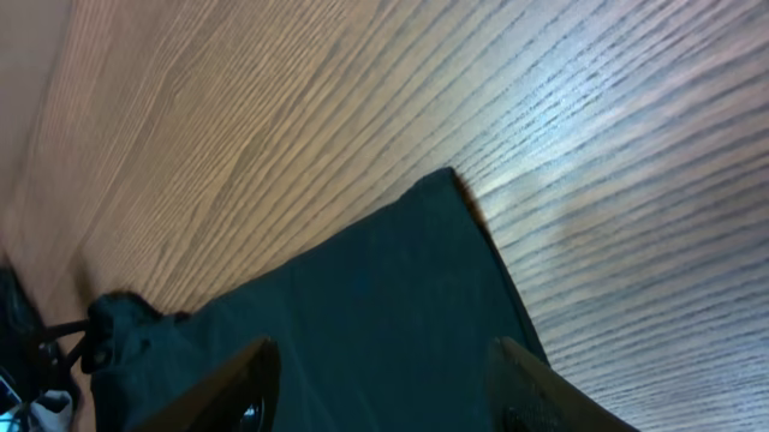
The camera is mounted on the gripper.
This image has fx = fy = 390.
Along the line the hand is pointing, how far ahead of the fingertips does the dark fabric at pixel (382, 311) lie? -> 12.7 centimeters.
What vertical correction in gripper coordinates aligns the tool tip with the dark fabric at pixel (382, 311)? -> Down by 8.7 centimeters.
